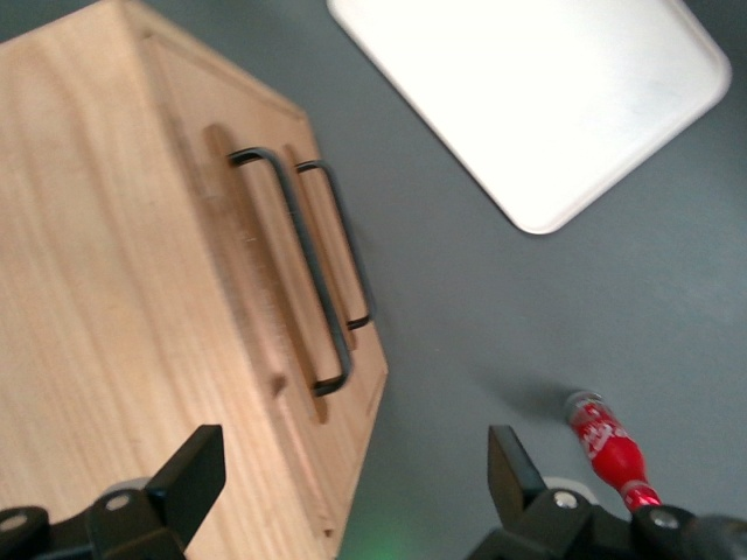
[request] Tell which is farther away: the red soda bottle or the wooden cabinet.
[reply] The red soda bottle
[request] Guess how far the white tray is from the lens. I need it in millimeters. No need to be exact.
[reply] About 507 mm
